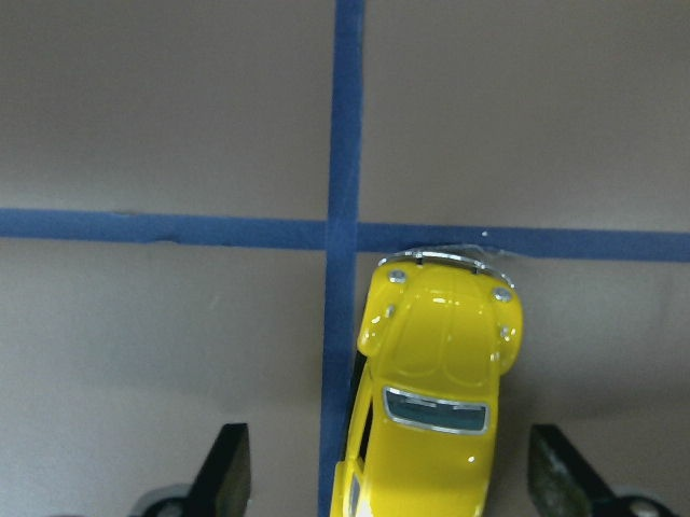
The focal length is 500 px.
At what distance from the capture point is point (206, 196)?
0.546ft

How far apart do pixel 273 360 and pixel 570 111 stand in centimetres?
12.8

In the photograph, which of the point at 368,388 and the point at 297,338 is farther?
the point at 297,338

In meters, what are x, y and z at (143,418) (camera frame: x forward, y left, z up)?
(0.177, 0.072, -0.056)

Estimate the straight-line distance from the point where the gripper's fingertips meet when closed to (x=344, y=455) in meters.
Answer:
0.02

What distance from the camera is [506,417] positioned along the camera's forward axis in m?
0.17

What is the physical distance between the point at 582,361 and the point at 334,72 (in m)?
0.13

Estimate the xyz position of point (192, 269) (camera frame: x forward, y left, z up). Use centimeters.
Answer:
(17.0, 5.3, -0.3)

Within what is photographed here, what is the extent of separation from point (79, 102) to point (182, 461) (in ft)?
0.42

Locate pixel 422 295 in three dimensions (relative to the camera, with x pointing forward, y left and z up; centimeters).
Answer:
(14.3, -2.1, -1.0)

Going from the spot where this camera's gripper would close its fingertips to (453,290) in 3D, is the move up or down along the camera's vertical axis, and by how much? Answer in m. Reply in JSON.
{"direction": "up", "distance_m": 0.049}

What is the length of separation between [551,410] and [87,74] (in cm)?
19.2

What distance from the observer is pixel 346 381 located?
17.3 centimetres

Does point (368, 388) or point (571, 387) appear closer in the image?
point (368, 388)

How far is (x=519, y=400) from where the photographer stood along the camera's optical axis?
17.2 cm

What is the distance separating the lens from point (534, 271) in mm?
166

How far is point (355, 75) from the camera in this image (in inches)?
6.31

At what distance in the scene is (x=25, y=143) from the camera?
0.545ft

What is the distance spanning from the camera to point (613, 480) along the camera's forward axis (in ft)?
0.57

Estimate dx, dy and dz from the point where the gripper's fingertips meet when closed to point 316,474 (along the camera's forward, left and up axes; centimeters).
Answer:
(1.7, 2.4, -1.9)

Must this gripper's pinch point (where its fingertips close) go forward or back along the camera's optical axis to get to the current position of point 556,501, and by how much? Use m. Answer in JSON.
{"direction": "back", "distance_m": 0.046}

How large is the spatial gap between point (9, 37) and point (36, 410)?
12.8 centimetres

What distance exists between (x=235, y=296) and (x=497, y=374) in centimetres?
8.8

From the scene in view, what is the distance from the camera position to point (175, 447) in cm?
17.8
